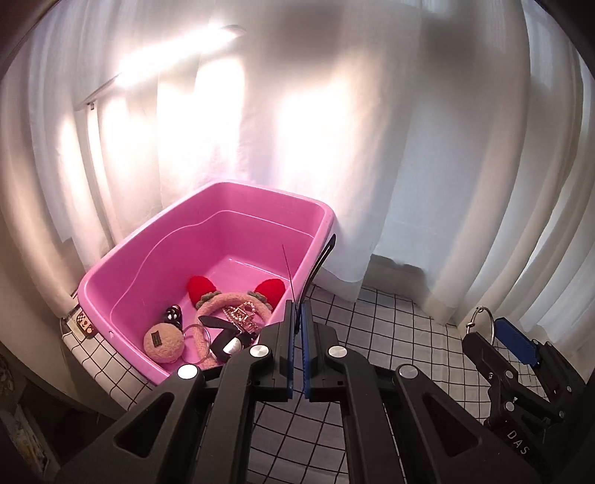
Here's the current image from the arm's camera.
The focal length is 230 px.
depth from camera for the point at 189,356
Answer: 32.2 centimetres.
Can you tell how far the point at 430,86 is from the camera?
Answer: 25.4 centimetres.
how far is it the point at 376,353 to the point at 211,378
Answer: 38.2 centimetres.
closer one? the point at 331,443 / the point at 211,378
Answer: The point at 211,378.
